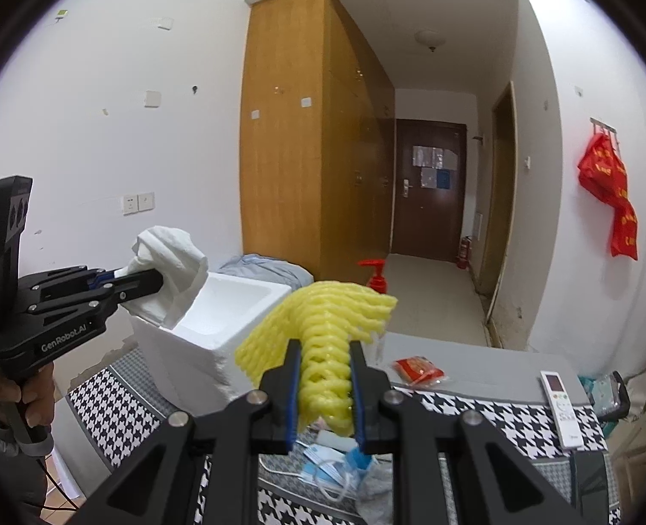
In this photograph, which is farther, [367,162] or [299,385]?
[367,162]

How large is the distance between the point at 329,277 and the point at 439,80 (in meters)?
3.05

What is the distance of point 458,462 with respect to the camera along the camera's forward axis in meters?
0.05

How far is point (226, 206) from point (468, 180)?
3.17 metres

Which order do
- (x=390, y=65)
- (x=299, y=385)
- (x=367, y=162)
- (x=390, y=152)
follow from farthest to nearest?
(x=390, y=152), (x=390, y=65), (x=367, y=162), (x=299, y=385)

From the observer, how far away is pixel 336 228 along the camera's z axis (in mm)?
1723

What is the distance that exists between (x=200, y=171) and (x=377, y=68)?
222.5 centimetres

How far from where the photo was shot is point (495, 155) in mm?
2026

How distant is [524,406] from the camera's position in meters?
0.29

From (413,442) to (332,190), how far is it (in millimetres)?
1588

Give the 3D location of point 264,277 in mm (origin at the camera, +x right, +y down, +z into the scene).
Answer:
(-334, 80, 1458)

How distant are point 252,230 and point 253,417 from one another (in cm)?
169.8

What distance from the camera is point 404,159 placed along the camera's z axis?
343.3 cm

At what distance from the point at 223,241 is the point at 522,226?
1.95m

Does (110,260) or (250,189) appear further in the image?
(250,189)

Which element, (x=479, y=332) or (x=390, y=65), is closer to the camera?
(x=479, y=332)

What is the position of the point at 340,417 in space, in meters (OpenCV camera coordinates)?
(0.006, 0.053, 0.079)

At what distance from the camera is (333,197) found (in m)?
1.59

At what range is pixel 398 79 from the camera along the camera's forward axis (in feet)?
9.21

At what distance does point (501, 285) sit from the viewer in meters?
1.70

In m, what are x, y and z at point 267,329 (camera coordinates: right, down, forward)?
(-0.030, 0.035, 0.133)

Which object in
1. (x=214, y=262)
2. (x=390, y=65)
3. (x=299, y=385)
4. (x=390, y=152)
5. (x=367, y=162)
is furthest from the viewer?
(x=390, y=152)

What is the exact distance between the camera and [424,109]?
3102 mm
